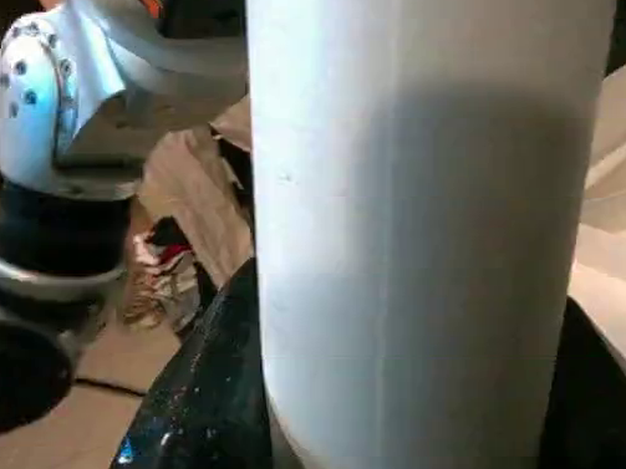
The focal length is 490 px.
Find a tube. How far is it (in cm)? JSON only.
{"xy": [426, 250], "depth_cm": 5.3}
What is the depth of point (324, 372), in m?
0.061
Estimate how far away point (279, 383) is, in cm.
6.7
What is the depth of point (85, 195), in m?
0.252
